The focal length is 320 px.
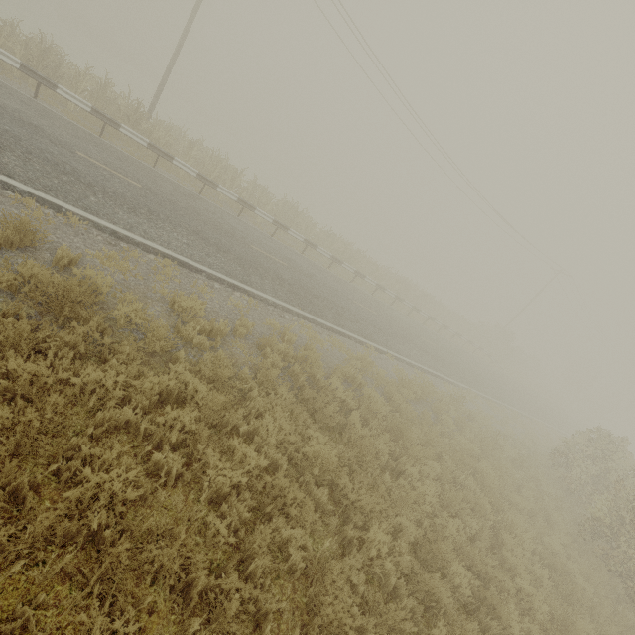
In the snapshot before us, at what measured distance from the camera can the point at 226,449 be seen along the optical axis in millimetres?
4941

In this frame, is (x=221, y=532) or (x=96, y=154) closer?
(x=221, y=532)

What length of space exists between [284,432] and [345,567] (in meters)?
2.02

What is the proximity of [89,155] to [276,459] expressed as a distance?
10.7 meters

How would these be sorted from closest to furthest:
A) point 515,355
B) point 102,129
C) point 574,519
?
point 574,519, point 102,129, point 515,355

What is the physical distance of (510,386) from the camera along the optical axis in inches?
1018

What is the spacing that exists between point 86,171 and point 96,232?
299cm

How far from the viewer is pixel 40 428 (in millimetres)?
3395

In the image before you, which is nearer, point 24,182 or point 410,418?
point 24,182

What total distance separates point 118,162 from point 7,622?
12.2 m

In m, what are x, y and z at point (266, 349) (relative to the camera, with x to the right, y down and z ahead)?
(-1.17, 0.74, 7.27)

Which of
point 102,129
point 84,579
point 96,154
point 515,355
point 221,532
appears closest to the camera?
point 84,579

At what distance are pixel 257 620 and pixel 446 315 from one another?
107ft

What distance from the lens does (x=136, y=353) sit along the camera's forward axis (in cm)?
484

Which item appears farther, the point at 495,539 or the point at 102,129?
the point at 102,129

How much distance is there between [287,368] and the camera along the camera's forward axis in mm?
7609

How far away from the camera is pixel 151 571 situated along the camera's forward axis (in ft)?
10.2

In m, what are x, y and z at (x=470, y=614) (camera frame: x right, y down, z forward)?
(2.60, 5.04, 5.38)
